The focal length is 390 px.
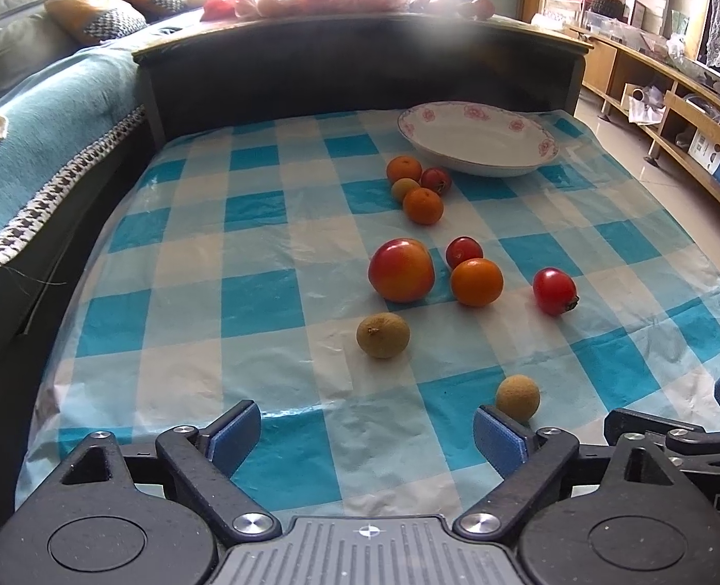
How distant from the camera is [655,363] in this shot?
20.5cm

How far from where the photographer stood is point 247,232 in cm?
29.9

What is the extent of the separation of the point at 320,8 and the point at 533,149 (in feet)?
0.998

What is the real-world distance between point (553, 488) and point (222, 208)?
32.8cm

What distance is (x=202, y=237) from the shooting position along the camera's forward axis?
0.295 m

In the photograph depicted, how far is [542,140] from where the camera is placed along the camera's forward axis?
37.7 centimetres

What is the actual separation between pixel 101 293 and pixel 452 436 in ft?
0.872

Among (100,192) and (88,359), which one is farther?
(100,192)

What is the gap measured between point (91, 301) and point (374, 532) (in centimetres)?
27.9

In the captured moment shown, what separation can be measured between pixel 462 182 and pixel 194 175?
0.904 ft

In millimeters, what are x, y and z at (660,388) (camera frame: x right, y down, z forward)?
(199, 59, 191)

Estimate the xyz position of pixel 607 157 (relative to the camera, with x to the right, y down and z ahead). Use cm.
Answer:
(30.0, -17.1, 38.0)

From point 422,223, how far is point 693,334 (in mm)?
243

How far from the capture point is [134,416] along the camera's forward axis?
18.2cm

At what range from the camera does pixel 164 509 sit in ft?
0.192

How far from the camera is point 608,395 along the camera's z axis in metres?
0.193

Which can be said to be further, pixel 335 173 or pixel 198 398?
pixel 335 173

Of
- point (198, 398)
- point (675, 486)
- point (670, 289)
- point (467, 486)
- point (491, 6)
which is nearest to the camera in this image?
point (675, 486)

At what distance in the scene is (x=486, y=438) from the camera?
11.9 centimetres

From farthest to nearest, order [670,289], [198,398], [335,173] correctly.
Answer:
1. [335,173]
2. [670,289]
3. [198,398]

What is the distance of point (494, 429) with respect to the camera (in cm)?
11.3

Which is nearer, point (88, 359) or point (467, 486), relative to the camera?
point (467, 486)

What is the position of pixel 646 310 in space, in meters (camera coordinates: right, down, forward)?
(0.220, 0.010, 0.235)
